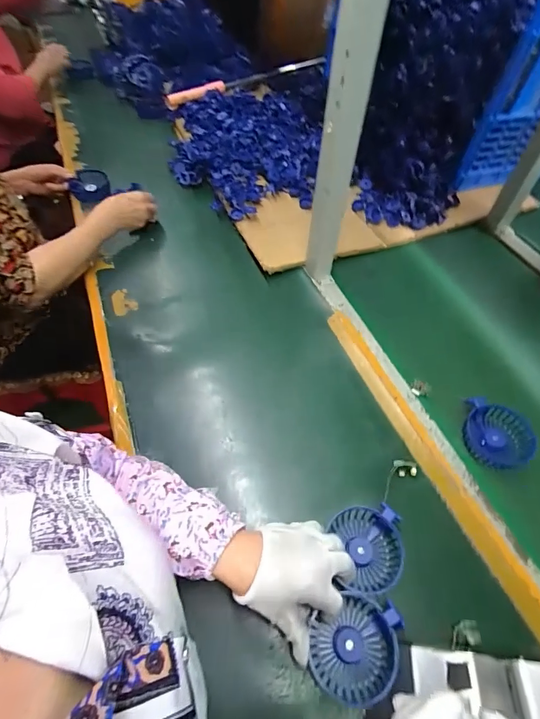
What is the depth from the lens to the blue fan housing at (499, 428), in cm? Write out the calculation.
Edges: (462, 436), (536, 436)
Actual span across the line of sight ≈ 10.5 cm
Span in pixels = 536 - 462 = 74 px
Focal length ≈ 370 px
Distance = focal length · actual span / span in pixels = 370 · 10.5 / 74 = 52.5 cm
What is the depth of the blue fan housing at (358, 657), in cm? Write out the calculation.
Edges: (354, 592), (354, 708)
Actual span across the line of sight ≈ 11.8 cm
Span in pixels = 708 - 592 = 116 px
Distance = focal length · actual span / span in pixels = 370 · 11.8 / 116 = 37.6 cm
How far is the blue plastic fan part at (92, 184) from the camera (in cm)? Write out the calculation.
Edges: (68, 187), (110, 187)
Actual span across the line of sight ≈ 9.4 cm
Span in pixels = 110 - 68 = 42 px
Distance = focal length · actual span / span in pixels = 370 · 9.4 / 42 = 82.8 cm
